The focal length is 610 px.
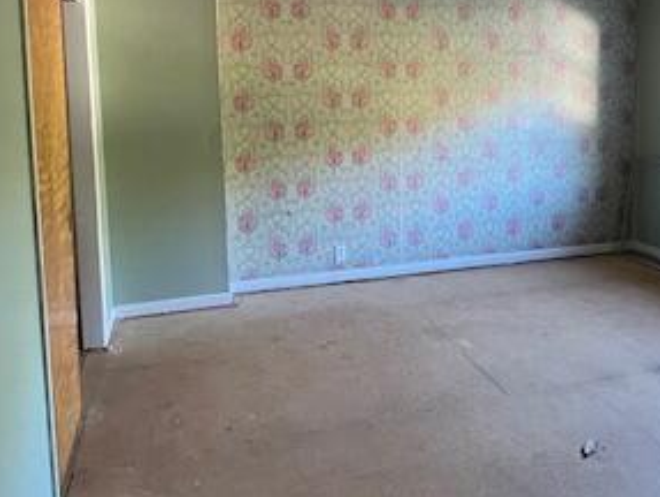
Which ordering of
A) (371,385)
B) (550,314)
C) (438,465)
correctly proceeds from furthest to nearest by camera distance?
(550,314) > (371,385) > (438,465)

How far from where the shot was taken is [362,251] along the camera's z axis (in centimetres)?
458

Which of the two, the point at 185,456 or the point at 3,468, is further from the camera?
the point at 185,456

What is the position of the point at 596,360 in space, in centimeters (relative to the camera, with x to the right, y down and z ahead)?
(139, 54, 330)

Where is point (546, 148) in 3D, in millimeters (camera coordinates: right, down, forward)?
(1746, -832, 4800)

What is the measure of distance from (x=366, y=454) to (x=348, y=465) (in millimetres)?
102

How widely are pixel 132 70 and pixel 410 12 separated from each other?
198cm

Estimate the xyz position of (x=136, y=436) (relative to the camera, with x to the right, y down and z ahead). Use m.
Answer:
(-0.81, 0.75, 2.80)

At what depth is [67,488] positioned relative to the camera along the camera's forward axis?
2484 mm

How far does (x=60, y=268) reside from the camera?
2.50 meters

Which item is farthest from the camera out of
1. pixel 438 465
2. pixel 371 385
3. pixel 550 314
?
pixel 550 314

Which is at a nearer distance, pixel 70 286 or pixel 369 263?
pixel 70 286

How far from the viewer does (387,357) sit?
340 centimetres

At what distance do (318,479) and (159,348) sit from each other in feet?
4.85

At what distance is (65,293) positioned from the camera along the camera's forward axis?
2598 millimetres

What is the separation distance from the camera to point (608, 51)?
470 cm

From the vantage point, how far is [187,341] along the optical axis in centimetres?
368

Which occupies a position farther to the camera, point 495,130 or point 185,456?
point 495,130

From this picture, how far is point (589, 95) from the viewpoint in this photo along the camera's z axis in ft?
15.6

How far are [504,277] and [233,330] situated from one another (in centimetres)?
205

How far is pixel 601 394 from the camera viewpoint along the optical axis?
9.77ft

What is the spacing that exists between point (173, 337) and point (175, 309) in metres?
0.38

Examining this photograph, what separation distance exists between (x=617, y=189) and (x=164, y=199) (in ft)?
12.0
